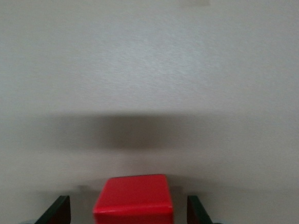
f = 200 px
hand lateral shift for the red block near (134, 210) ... Right by 0.6 centimeters
